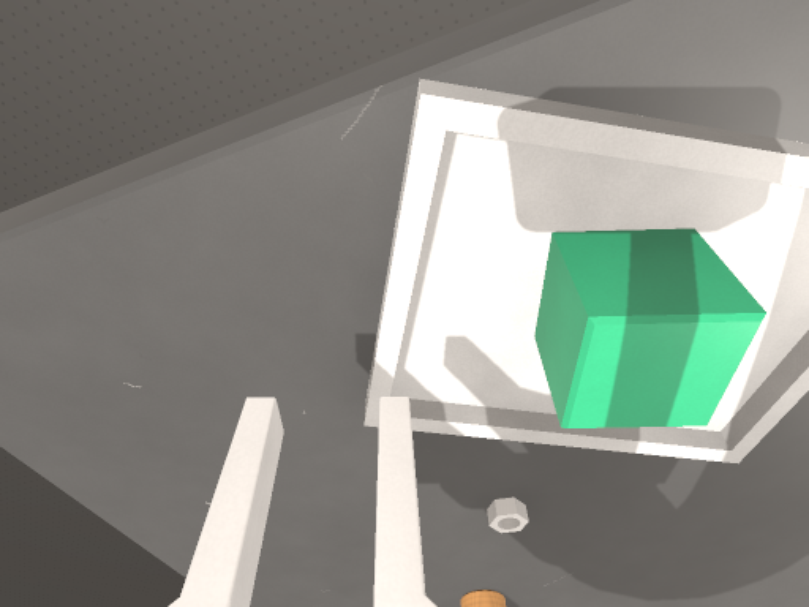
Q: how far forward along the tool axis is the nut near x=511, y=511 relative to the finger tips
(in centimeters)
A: roughly 3.9 centimeters
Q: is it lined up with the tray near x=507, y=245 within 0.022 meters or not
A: nope
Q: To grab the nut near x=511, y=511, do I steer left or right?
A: right
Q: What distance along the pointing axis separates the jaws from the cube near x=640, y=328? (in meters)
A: roughly 0.008 meters
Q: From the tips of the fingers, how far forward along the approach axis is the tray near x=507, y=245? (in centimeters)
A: roughly 4.8 centimeters
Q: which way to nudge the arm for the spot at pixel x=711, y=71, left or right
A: right
